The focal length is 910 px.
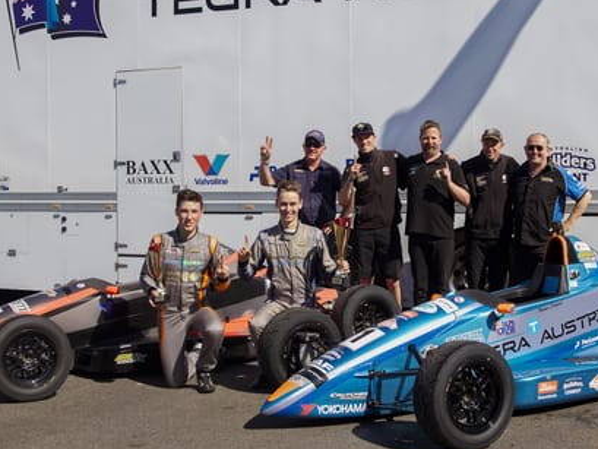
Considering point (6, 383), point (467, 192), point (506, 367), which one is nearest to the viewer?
point (506, 367)

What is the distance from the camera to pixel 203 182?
9311mm

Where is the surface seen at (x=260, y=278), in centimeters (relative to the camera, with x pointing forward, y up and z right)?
(710, -42, -29)

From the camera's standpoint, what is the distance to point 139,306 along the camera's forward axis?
7252 mm

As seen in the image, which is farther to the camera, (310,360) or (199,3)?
(199,3)

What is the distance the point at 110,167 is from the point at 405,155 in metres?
3.37

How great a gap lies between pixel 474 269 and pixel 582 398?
6.73ft

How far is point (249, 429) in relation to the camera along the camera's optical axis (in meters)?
5.34

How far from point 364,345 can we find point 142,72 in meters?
5.28

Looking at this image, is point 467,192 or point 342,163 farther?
point 342,163

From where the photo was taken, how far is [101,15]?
32.4 ft

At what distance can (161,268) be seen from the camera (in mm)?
6682

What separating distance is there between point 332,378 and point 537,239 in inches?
103

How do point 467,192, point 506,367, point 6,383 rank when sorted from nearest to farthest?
point 506,367
point 6,383
point 467,192

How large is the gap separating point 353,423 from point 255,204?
400cm

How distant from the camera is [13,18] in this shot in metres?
10.5

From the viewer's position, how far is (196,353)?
664cm

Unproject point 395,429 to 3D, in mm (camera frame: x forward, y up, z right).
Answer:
(5258, -1181, 557)

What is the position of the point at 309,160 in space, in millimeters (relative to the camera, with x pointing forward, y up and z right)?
(7782, 548, 88)

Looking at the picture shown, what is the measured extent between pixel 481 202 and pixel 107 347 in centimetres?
316

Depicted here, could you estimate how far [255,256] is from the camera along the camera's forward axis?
666 cm

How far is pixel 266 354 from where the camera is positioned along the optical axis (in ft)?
19.6

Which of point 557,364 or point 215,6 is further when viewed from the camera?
point 215,6
